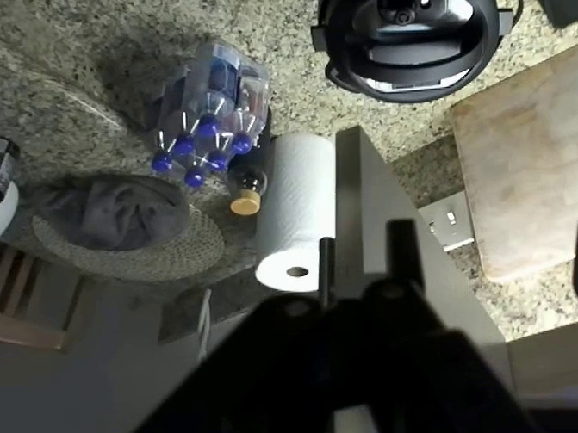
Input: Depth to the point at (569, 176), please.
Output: The camera is 3.2 feet from the point at (569, 176).
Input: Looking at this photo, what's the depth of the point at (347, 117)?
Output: Its depth is about 4.0 feet.
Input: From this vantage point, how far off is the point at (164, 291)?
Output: Approximately 5.3 feet.
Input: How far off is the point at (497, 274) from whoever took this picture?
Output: Roughly 3.3 feet.
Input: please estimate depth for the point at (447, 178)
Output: The point at (447, 178) sits about 3.9 feet away.
